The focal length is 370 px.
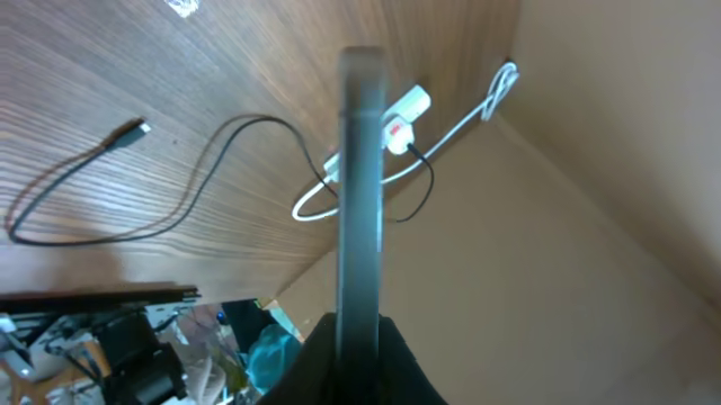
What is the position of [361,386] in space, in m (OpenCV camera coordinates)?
(0.000, 0.035, 0.070)

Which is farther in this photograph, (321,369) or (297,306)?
(297,306)

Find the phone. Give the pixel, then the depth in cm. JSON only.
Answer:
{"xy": [361, 192], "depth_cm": 6.8}

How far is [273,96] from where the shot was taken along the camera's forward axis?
0.397 m

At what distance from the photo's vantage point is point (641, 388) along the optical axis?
0.762 meters

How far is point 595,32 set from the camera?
50.8 centimetres

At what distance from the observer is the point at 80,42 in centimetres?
24.0

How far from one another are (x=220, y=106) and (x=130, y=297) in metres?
0.333

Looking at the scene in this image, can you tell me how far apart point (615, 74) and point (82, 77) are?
644 millimetres

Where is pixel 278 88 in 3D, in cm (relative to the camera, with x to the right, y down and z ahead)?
(-8.9, -12.4, 39.3)

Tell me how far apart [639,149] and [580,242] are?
304 mm

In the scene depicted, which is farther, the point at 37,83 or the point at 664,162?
the point at 664,162

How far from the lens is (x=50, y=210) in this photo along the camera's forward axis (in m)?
0.327

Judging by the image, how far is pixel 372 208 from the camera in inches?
2.68

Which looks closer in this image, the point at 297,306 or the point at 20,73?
the point at 20,73

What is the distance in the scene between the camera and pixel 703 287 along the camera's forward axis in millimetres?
744

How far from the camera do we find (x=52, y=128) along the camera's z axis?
0.272 metres

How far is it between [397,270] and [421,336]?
0.172 m
